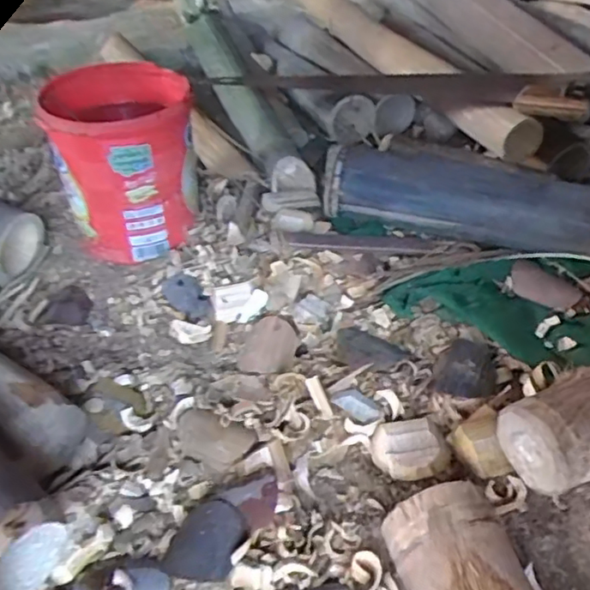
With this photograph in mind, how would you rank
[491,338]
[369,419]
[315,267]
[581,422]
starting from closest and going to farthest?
[581,422]
[369,419]
[491,338]
[315,267]

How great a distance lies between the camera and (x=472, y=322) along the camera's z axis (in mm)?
528

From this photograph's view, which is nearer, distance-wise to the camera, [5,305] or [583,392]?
[583,392]

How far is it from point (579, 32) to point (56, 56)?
73.2cm

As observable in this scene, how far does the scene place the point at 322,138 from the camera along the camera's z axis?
29.79 inches

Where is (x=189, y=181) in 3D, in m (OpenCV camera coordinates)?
(-0.104, -0.112, 0.607)

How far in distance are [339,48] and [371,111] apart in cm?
16.0

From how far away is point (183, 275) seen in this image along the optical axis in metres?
0.59

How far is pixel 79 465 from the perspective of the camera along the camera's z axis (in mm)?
461

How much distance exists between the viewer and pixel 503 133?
62.5 centimetres

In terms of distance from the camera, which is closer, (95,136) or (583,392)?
(583,392)

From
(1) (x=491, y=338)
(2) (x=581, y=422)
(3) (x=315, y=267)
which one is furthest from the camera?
(3) (x=315, y=267)

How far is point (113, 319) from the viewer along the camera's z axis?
0.57 m

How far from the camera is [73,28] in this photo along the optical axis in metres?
0.97

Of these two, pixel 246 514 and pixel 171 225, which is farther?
pixel 171 225

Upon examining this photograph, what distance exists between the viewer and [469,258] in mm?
585

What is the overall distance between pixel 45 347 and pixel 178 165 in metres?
0.20

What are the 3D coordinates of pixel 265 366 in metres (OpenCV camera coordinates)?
(-0.024, 0.059, 0.507)

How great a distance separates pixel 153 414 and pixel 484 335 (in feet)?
0.93

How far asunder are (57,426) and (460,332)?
33.0 cm

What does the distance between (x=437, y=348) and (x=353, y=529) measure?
6.77 inches

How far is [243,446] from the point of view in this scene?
0.46 meters

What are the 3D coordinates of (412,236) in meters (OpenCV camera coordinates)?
(0.118, -0.059, 0.616)
